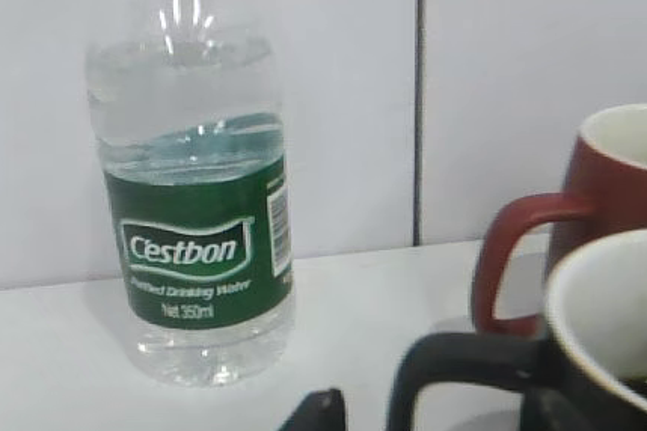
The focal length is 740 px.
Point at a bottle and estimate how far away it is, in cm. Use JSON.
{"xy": [181, 73], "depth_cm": 21.9}
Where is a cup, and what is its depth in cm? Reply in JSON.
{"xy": [644, 180], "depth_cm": 22.6}
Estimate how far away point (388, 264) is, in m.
0.338
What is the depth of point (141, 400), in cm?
25.1
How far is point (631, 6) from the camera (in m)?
0.333
